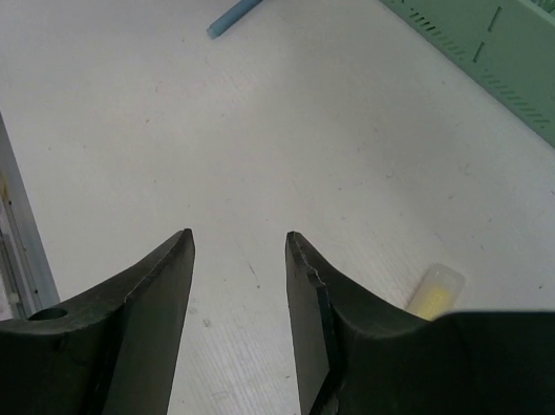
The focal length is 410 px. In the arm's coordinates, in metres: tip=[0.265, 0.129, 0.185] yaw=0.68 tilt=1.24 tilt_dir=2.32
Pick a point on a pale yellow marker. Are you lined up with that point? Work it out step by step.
Pale yellow marker: pixel (439, 290)
Spot straight below the gripper: (289, 295)
Gap right in the image ≈ 0.105 m
Gap up in the image ≈ 0.001 m
Image right, in the arm's axes = (cos(yaw), sin(yaw)) = (cos(0.68), sin(0.68)) = (0.778, 0.629)
Image up, in the arm's axes = (-sin(yaw), cos(yaw)) = (-0.629, 0.778)
Move = gap right * image right + gap up * image up = 0.105 * (0.778, 0.629) + 0.001 * (-0.629, 0.778) = (0.081, 0.067) m
New position = tip + move = (0.265, 0.129) + (0.081, 0.067) = (0.346, 0.196) m
Distance to move = sqrt(0.081^2 + 0.067^2) = 0.105 m
Lined up (within 0.02 m)? 0.105 >= 0.02, so no
